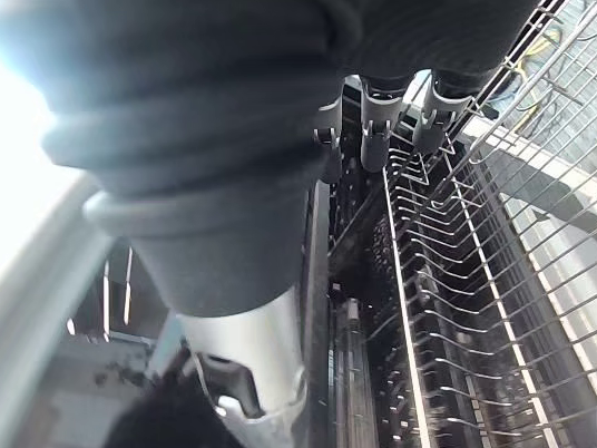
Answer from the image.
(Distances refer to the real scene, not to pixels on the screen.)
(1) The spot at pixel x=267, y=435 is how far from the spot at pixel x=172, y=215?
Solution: The distance is about 4.2 centimetres.
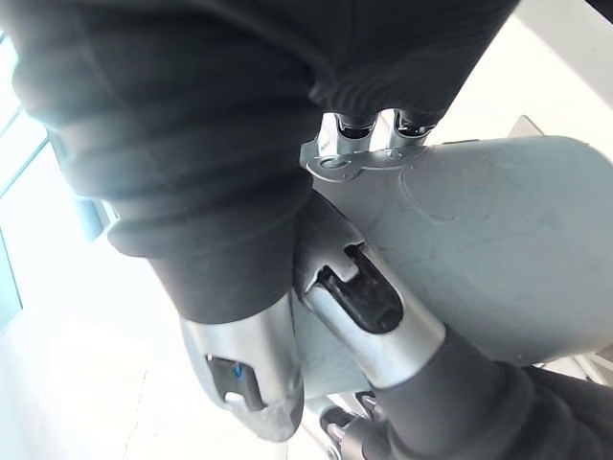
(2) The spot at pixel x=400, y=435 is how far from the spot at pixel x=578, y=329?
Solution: The distance is about 7.0 centimetres.
